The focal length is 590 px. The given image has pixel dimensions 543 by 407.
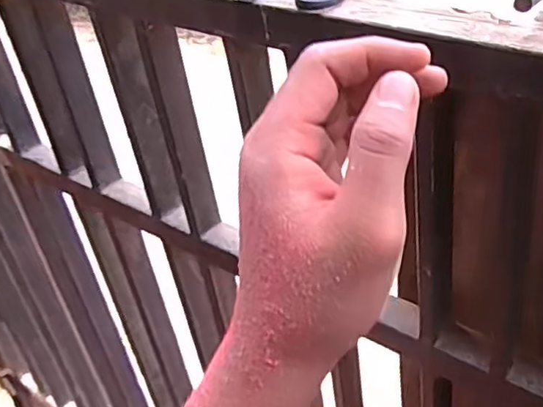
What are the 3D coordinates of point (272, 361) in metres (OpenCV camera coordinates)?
(0.002, 0.058, 0.230)

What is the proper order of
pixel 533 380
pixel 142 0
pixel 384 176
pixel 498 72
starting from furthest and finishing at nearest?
pixel 142 0
pixel 533 380
pixel 498 72
pixel 384 176

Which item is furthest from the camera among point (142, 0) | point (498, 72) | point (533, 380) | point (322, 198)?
point (142, 0)

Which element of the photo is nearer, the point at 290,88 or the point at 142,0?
the point at 290,88

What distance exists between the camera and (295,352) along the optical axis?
226mm

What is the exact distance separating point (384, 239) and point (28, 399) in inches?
76.54

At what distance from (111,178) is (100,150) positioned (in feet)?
0.123

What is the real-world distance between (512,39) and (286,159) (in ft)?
0.582

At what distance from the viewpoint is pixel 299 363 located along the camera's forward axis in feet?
0.748

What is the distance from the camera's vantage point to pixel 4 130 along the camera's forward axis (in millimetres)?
930

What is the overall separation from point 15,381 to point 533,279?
1723 mm

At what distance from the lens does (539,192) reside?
425 mm

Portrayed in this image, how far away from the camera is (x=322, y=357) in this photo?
0.758 feet

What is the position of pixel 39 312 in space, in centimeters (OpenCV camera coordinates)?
(-46.2, 21.7, 137.6)

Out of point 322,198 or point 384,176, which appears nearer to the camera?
point 384,176

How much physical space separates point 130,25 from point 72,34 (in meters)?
0.159

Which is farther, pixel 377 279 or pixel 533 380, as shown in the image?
pixel 533 380

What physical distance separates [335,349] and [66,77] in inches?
23.65

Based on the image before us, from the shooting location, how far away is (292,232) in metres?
0.217

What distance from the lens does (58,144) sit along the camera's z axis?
0.808 metres

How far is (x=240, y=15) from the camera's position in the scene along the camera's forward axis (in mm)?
445

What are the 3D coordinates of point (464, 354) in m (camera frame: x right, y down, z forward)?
(0.165, 0.129, 0.495)

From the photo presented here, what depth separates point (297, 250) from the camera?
216mm
